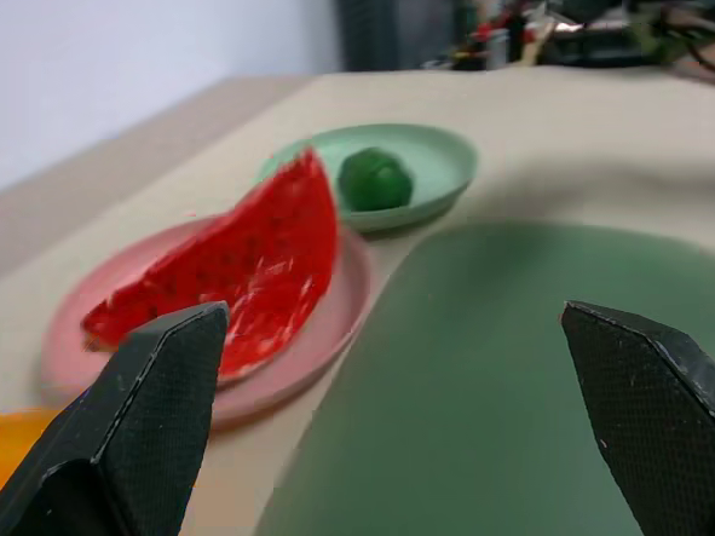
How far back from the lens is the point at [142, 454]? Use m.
I'd say 0.064 meters.
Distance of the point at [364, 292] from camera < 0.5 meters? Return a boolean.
true
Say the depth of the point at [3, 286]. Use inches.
Looks like 14.6 inches.
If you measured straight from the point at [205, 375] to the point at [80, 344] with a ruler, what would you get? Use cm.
About 22.8 centimeters, straight-line.
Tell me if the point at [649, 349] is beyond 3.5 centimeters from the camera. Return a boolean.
true
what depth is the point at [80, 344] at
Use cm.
Looks like 27.1 centimeters.
